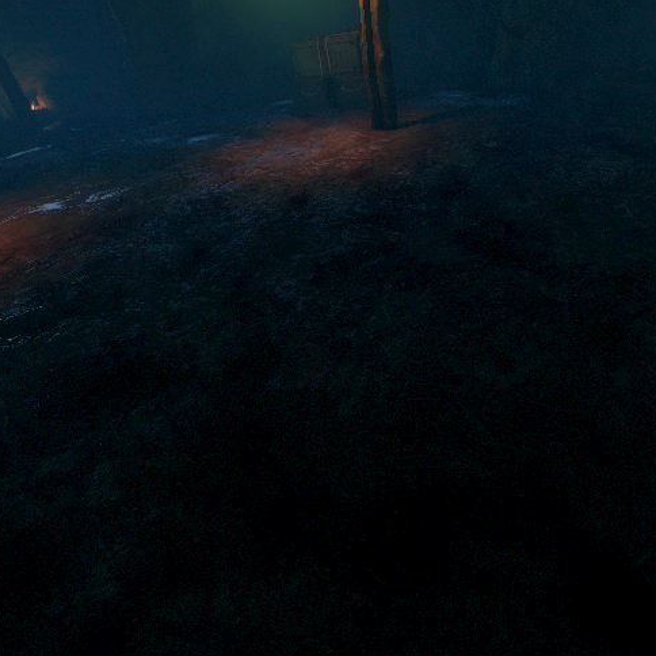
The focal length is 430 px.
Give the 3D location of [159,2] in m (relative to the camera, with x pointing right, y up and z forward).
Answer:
(-5.25, 10.24, 13.78)

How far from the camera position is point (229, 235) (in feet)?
19.6

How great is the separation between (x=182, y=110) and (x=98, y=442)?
1475 centimetres

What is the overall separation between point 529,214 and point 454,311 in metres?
2.10

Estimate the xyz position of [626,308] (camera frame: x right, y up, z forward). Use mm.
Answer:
(2392, 163, 3336)

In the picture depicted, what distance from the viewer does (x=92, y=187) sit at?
360 inches

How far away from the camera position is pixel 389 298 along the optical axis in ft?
13.1

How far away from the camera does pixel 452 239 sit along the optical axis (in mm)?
4920

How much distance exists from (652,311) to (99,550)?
13.3 feet

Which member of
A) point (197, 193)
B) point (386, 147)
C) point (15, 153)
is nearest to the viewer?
point (197, 193)

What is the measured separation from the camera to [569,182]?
535 cm

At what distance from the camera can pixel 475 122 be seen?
8811 millimetres

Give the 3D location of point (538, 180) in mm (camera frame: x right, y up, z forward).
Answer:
(2773, 1939, 5520)

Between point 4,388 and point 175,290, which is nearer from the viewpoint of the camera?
point 4,388

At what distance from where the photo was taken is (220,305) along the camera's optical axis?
4471 mm

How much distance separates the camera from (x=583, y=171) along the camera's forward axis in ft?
18.1

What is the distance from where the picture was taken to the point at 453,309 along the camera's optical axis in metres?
3.72

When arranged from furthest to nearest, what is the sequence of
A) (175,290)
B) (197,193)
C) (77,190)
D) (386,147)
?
(77,190) → (386,147) → (197,193) → (175,290)

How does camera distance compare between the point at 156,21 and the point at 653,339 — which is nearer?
the point at 653,339

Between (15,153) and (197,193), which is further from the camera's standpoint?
(15,153)

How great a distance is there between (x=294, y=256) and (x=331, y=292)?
923 mm

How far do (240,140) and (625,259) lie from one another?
31.4ft

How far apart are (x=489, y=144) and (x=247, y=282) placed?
5.11m
